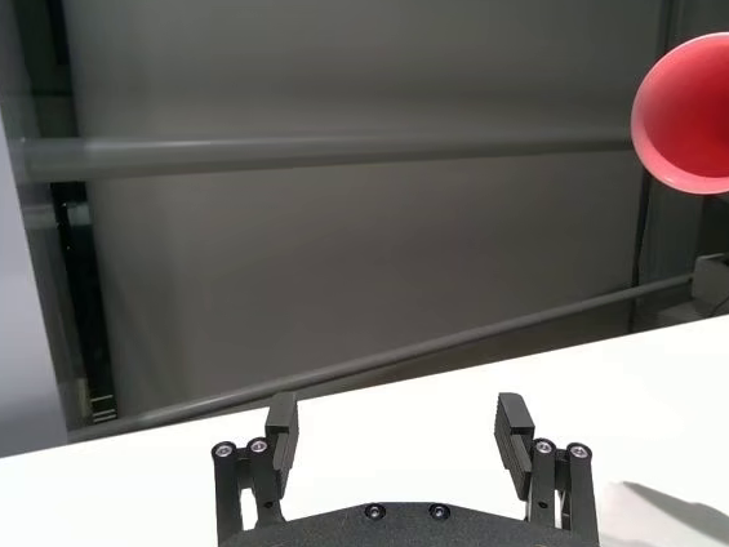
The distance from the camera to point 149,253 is 81.0 centimeters.
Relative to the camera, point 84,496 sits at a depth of 36.5 centimeters.
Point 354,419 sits 45.8 centimeters from the camera.
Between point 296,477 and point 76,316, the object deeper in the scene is point 76,316.
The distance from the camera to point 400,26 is 92.4 centimeters.
